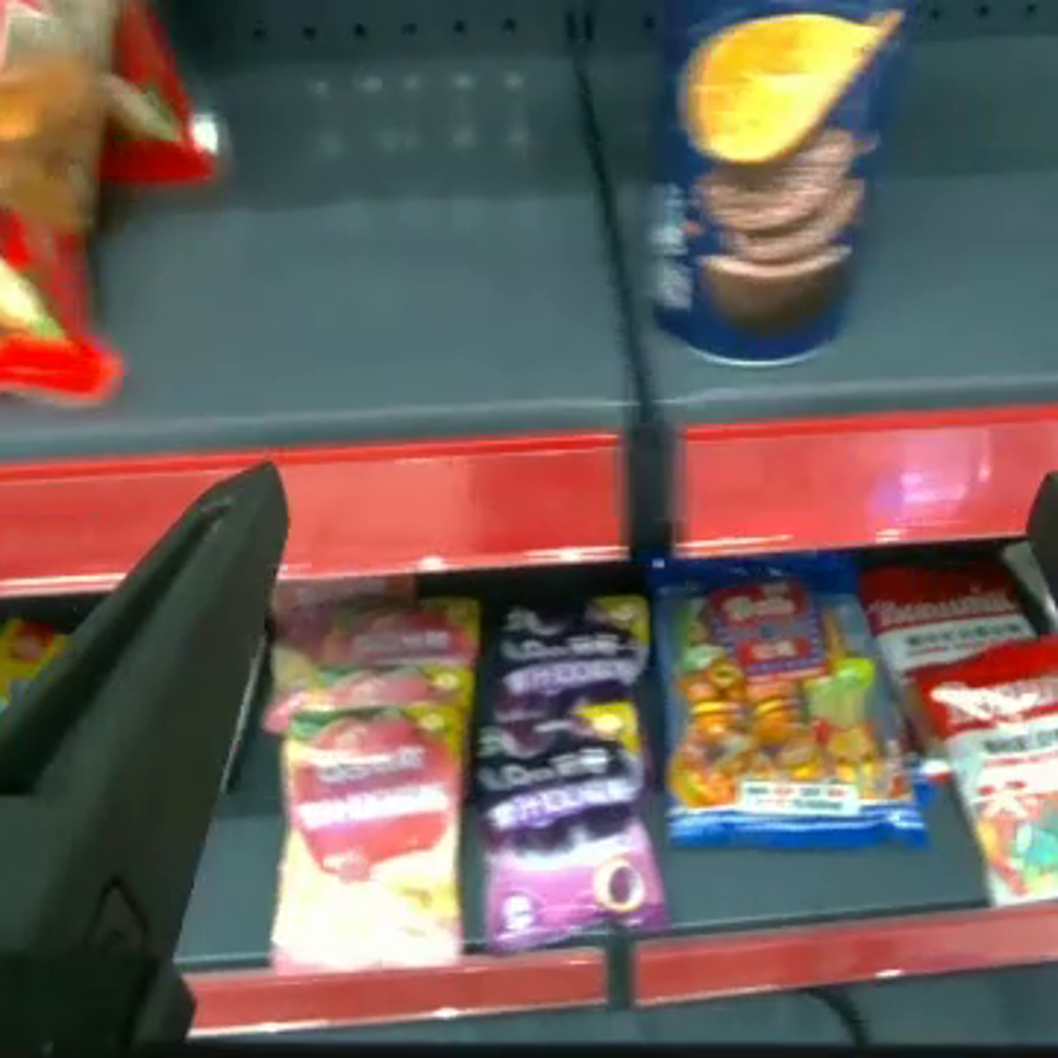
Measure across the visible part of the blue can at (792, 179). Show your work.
True size ≈ 5.8 cm
Opposite edges: (659, 172), (868, 184)
Size in the image = √((868 − 659)² + (184 − 172)²) = 209 px
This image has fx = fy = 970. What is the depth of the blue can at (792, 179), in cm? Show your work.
Distance from the camera = focal length × true size ÷ size in the image = 970 × 5.8 ÷ 209 = 26.9 cm
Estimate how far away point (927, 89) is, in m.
0.457
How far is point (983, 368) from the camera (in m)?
0.303
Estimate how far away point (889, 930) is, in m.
0.605
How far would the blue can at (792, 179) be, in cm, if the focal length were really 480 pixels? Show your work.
Distance from the camera = focal length × true size ÷ size in the image = 480 × 5.8 ÷ 209 = 13.3 cm
